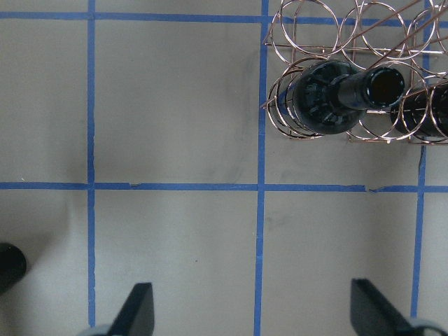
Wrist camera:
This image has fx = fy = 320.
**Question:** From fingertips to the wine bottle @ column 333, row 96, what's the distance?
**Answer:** about 18.0 centimetres

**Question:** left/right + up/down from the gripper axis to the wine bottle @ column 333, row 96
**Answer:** right 7.8 centimetres, up 10.8 centimetres

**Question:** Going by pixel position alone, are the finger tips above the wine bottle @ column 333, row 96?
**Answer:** no

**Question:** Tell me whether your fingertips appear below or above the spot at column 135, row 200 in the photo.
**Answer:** below

